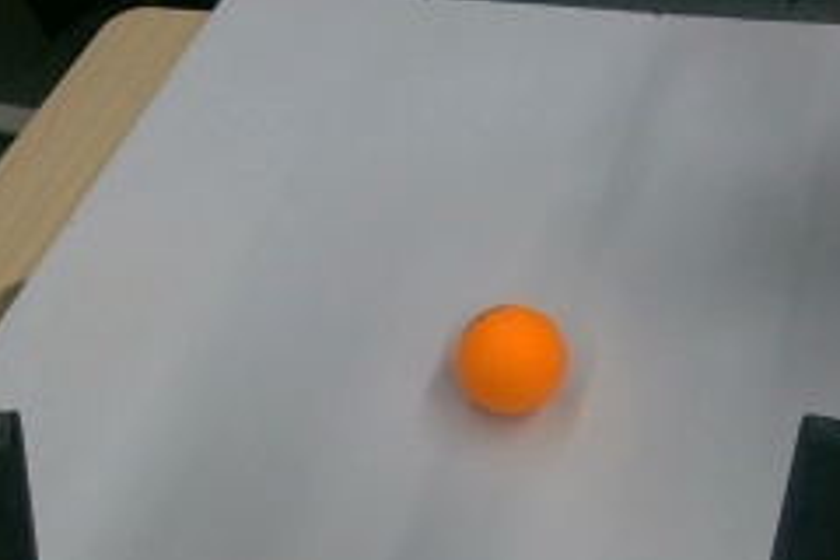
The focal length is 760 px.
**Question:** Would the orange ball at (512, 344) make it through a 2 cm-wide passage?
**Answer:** No.

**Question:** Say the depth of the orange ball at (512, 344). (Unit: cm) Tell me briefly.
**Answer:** Measured from the camera, the orange ball at (512, 344) is 26.6 cm away.

